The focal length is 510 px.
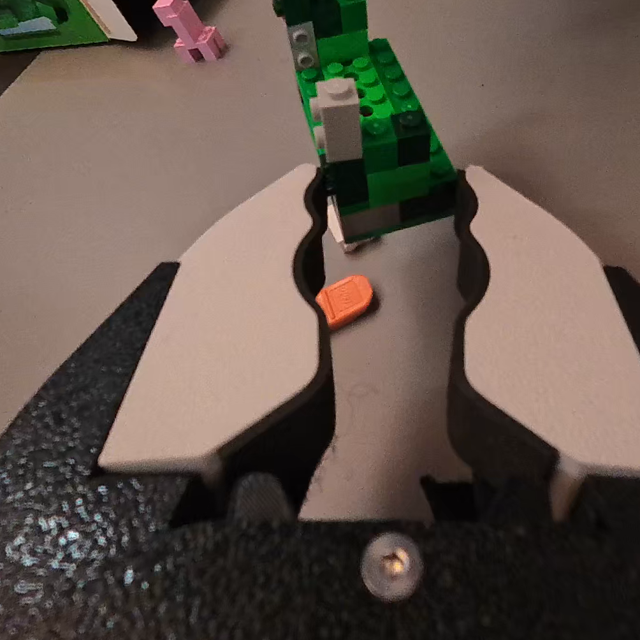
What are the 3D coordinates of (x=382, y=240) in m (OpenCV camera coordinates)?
(0.025, -0.033, 0.198)

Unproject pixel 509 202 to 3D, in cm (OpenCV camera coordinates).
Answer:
(4.1, -2.6, 10.4)

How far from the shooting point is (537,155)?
0.187 metres

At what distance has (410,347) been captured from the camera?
0.175 m

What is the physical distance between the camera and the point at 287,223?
0.104m

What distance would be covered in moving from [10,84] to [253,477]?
42.9 cm

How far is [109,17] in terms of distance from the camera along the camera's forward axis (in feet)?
1.064

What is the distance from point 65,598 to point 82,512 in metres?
0.011

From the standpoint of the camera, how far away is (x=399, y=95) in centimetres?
12.7

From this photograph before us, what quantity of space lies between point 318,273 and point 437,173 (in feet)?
0.137

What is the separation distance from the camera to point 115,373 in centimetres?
8.0

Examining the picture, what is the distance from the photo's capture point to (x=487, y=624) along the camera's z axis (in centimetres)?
5.1

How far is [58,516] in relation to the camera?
0.067 metres

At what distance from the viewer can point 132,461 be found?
7.1cm

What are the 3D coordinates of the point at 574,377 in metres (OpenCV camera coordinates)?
(0.036, 0.008, 0.072)
